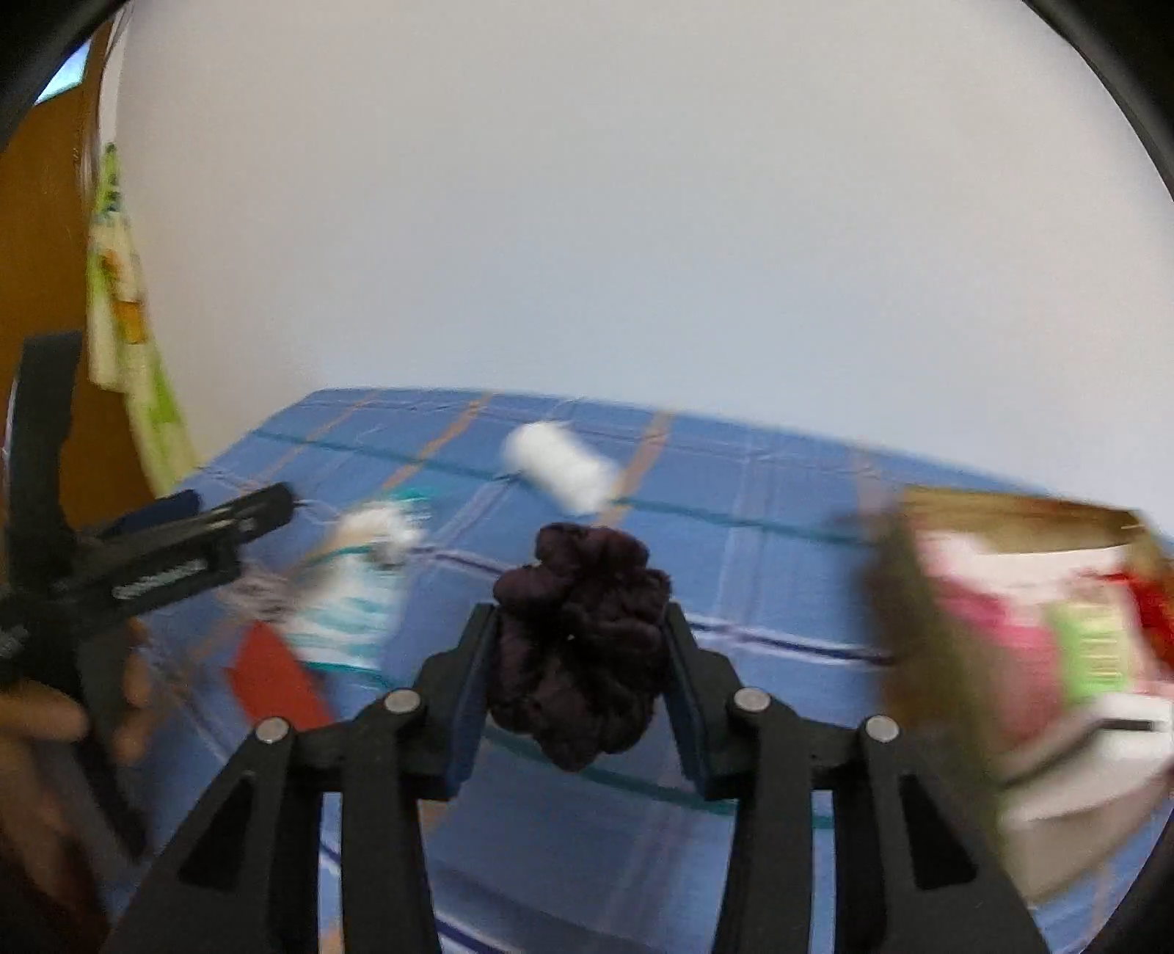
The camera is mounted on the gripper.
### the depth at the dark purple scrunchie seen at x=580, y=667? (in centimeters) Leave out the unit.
9.9

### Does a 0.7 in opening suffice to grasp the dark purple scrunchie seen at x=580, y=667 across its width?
No.

